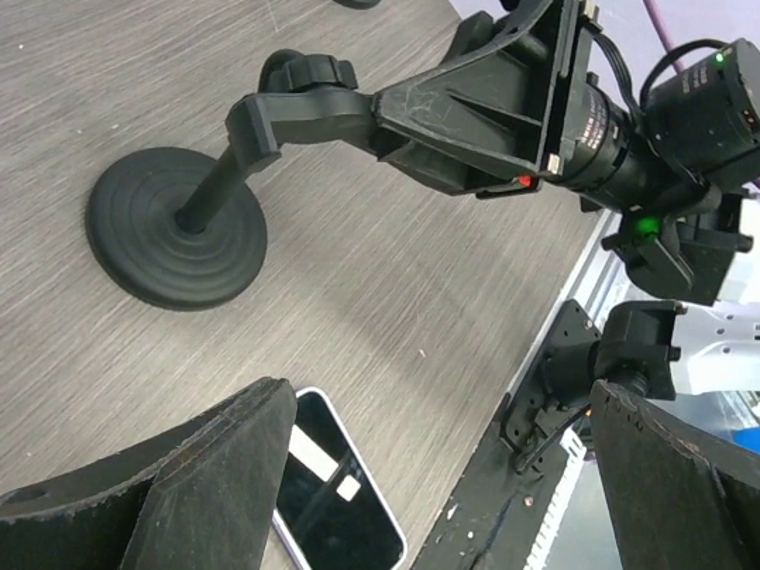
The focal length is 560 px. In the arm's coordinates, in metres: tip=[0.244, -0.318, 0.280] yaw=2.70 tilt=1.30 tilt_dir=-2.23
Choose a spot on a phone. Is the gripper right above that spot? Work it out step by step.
Phone: pixel (340, 532)
Spot straight below the gripper: (179, 461)
Gap right in the picture ≈ 0.111 m
Gap up in the picture ≈ -0.043 m
Picture right, in the arm's axes = (cos(yaw), sin(yaw)) = (cos(2.70), sin(2.70)) = (-0.904, 0.427)
Picture up, in the arm's axes = (-sin(yaw), cos(yaw)) = (-0.427, -0.904)
Move = gap right × picture right + gap up × picture up = 0.111 × (-0.904, 0.427) + (-0.043) × (-0.427, -0.904) = (-0.082, 0.086) m
Goal = tip + move = (0.244, -0.318) + (-0.082, 0.086) = (0.162, -0.232) m
Distance to move = √((-0.082)² + 0.086²) = 0.119 m
Lined up (within 0.02 m)? 0.119 ≥ 0.02, so no
